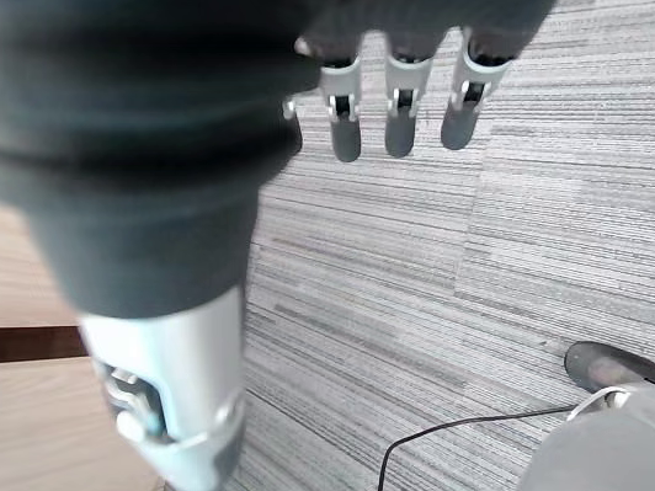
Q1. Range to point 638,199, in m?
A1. approximately 0.520 m

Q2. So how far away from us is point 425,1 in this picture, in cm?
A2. approximately 7.5 cm

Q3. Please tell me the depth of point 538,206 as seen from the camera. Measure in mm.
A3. approximately 583 mm

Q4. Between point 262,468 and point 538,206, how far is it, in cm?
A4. approximately 71.0 cm

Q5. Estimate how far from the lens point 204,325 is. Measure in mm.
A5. approximately 72 mm

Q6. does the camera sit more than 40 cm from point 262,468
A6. yes

